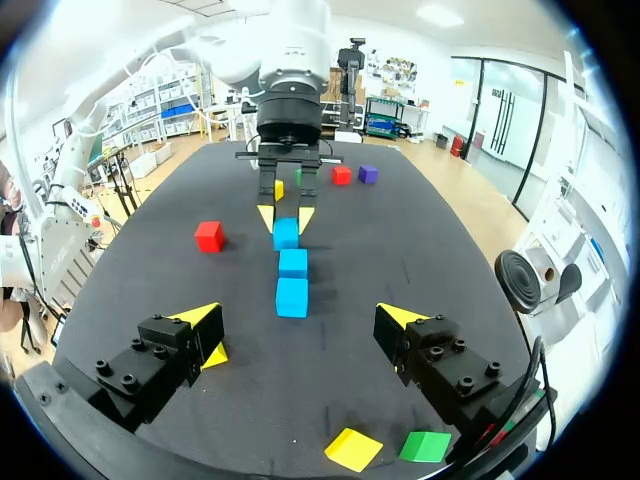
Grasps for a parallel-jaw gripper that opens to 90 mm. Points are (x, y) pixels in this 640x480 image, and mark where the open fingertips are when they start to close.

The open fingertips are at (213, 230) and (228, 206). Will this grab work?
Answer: No

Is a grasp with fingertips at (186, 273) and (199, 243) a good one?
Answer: No

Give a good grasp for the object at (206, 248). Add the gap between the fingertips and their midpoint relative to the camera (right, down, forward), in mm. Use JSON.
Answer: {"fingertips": [[195, 241], [228, 241]], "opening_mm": 52, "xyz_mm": [-132, 13, 276]}

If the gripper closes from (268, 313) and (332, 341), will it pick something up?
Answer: No

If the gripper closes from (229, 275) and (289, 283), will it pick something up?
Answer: No

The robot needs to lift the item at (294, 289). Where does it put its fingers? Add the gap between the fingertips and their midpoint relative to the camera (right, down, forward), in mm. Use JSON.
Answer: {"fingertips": [[268, 301], [315, 303]], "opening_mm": 50, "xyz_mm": [-14, 73, 212]}

